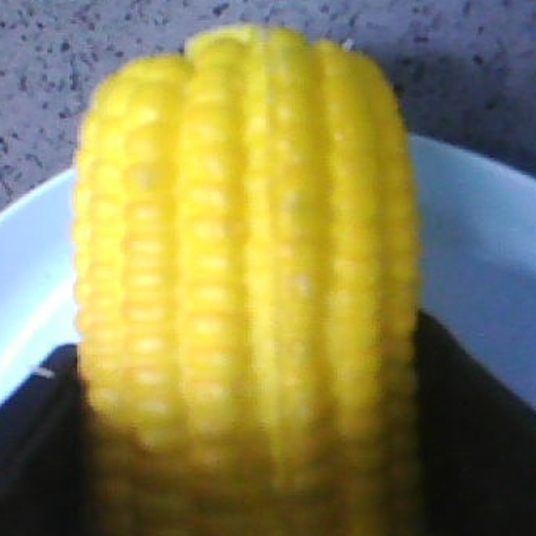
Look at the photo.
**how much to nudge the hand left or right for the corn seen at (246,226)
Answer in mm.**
Left 2 mm.

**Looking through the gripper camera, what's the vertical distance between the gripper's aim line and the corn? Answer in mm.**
Up 33 mm.

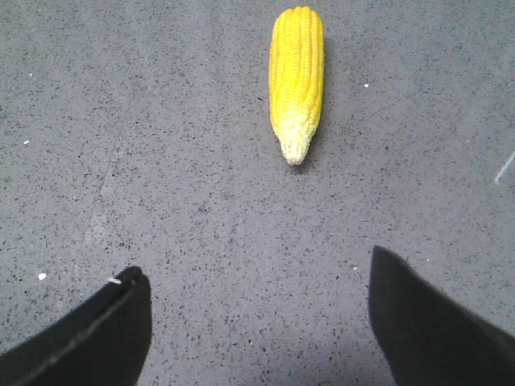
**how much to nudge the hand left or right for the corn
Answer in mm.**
Right 30 mm.

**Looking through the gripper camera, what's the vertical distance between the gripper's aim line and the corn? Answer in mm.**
Up 40 mm.

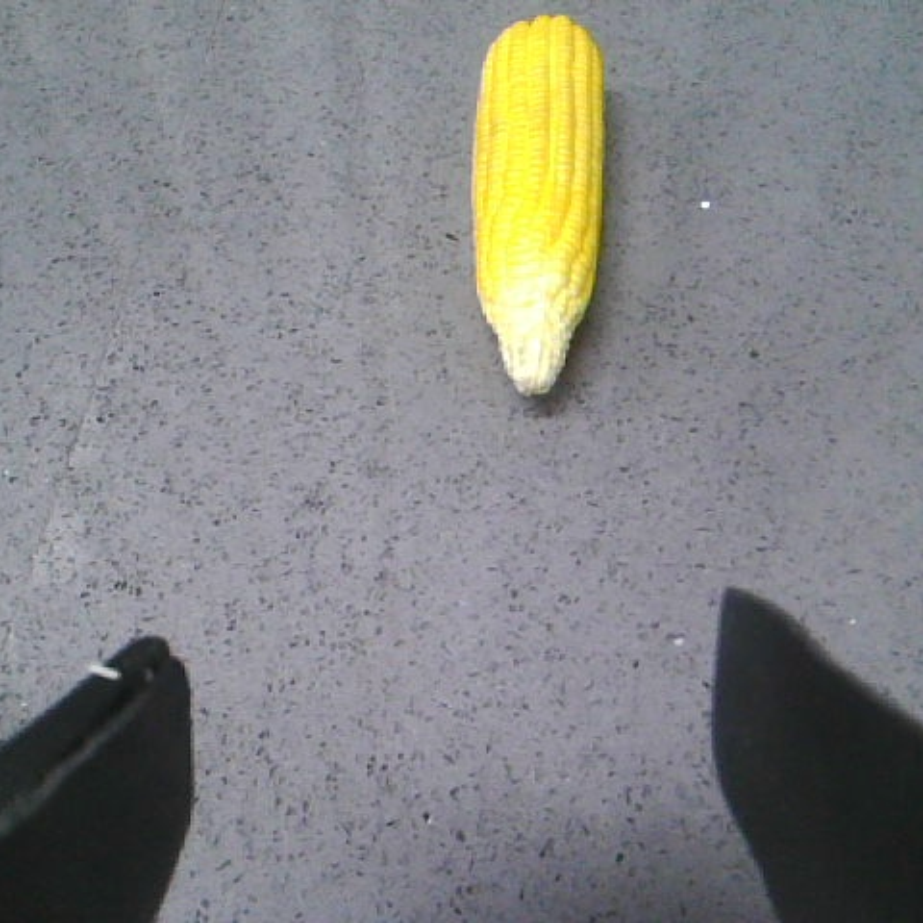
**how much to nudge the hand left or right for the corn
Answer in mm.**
Right 30 mm.

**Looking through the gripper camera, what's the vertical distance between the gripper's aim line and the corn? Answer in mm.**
Up 45 mm.

